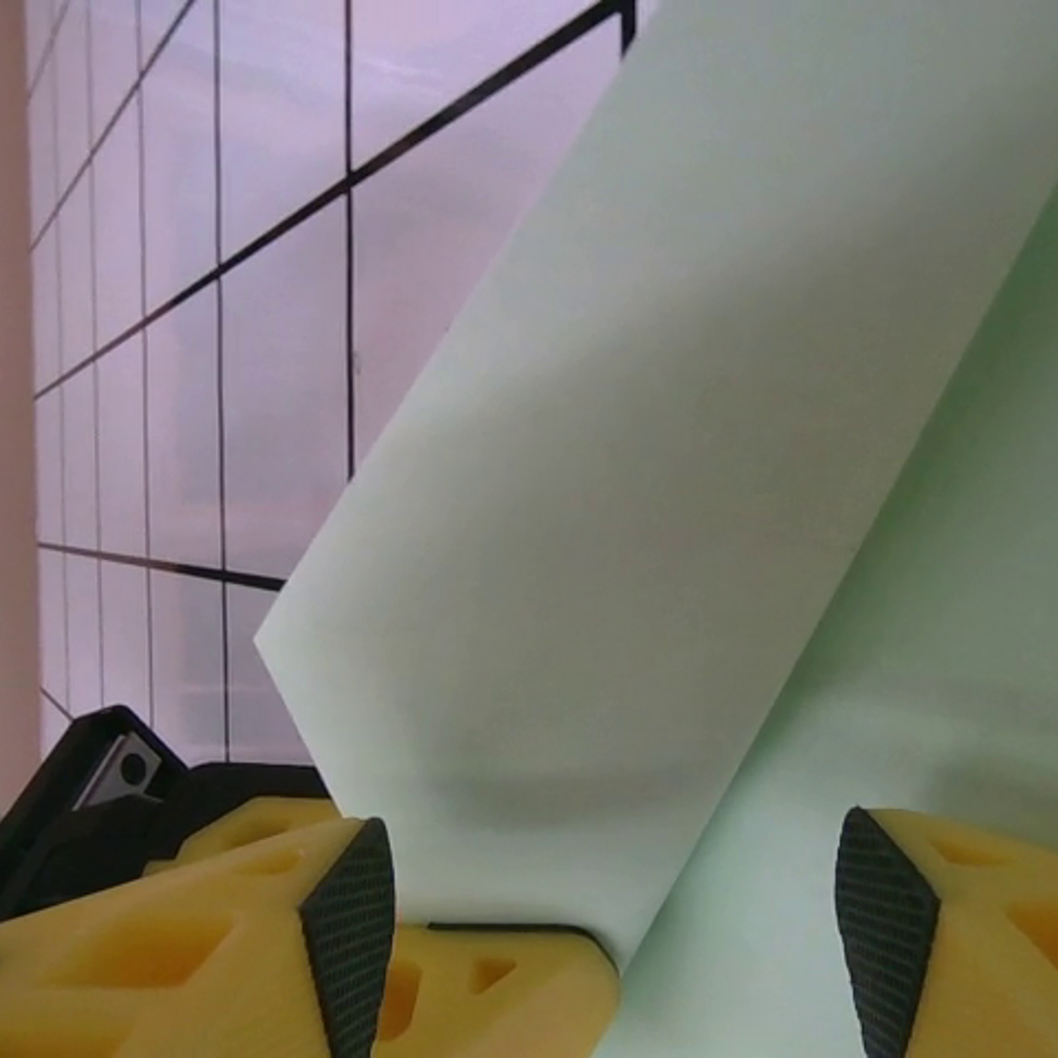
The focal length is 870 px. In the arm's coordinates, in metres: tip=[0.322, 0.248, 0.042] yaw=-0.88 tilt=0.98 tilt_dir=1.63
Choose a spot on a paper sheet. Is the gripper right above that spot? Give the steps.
Paper sheet: pixel (532, 644)
Going straight down, the gripper lands at: (796, 809)
Gap right in the picture ≈ -0.018 m
Gap up in the picture ≈ 0.022 m
Picture right, in the arm's axes = (cos(yaw), sin(yaw)) = (cos(-0.88), sin(-0.88)) = (0.637, -0.771)
Picture up, in the arm's axes = (-sin(yaw), cos(yaw)) = (0.771, 0.637)
Move = gap right · picture right + gap up · picture up = -0.018 · (0.637, -0.771) + 0.022 · (0.771, 0.637) = (0.005, 0.028) m
Target = tip + move = (0.322, 0.248) + (0.005, 0.028) = (0.327, 0.276) m
Distance to move = √(0.005² + 0.028²) = 0.028 m
Lined up (within 0.02 m)? 0.028 ≥ 0.02, so no
